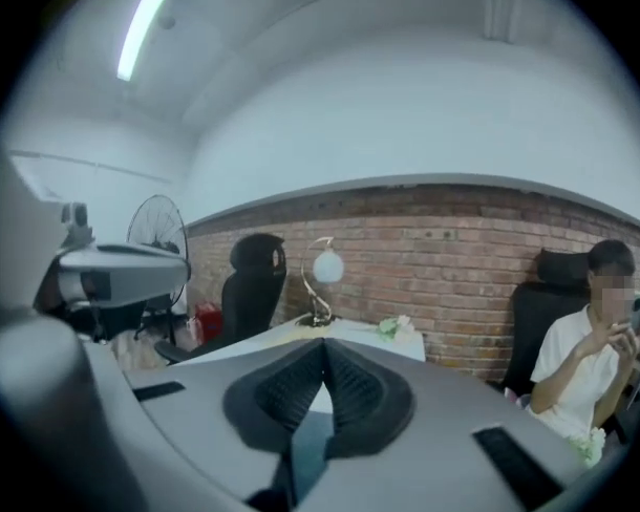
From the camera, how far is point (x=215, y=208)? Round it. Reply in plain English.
That's 134 cm.
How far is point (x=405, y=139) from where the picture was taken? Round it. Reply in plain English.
57 cm, roughly.
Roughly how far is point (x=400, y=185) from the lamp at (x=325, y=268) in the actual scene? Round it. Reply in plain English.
Estimated: 56 cm.
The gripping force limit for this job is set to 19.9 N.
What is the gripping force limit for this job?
19.9 N
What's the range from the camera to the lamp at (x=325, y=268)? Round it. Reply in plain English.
Its depth is about 65 cm.
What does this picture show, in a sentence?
It shows a gripper's view of a room with a brick wall, a table with a lamp, black office chairs, a fan and a seated person in white.
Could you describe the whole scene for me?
A gripper with dark, textured pads fills the foreground, looking out over a room with a low brick wall and white plaster above it. A table by the wall holds a lamp with a round white shade and some pale flowers, with a black office chair and a standing fan to the left. On the right, a person in a white top sits in another black chair with their hands raised near their face.
